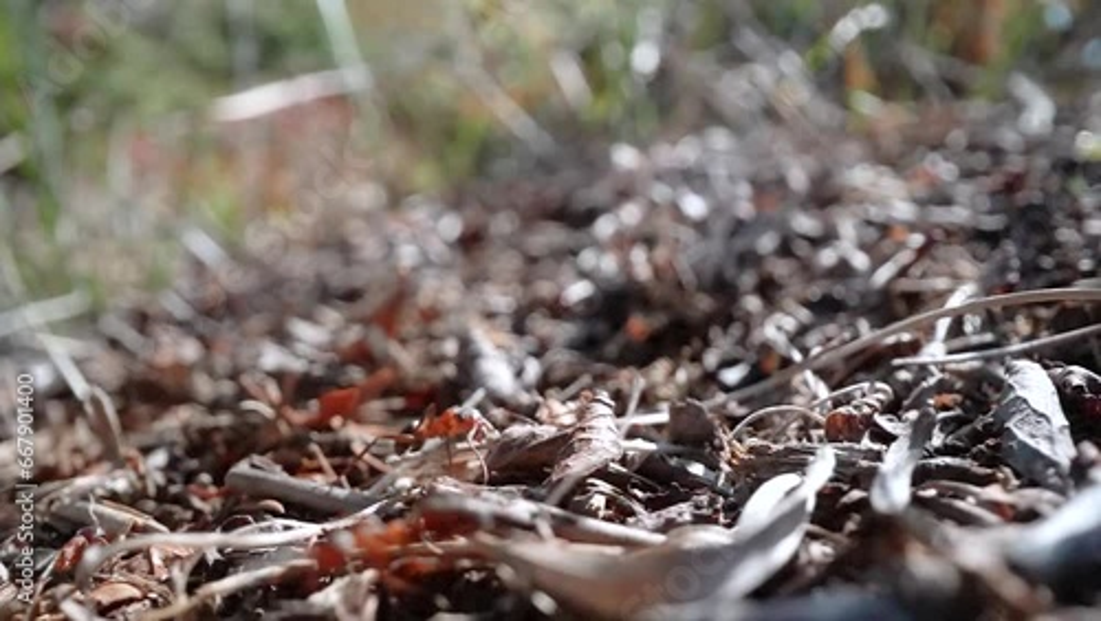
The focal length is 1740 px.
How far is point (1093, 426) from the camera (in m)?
0.318
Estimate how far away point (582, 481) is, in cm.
32.1
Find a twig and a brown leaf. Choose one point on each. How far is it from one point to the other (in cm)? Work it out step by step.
Twig: at (212, 540), depth ≈ 29.1 cm
Brown leaf: at (1033, 426), depth ≈ 30.6 cm
Gap in the image plane ≈ 14.2 cm
Depth gap = 30.6 − 29.1 = 1.5 cm
Distance = √(gap in the image plane² + depth gap²) = √(14.2² + 1.5²) = 14.3 cm
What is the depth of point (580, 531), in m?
0.283
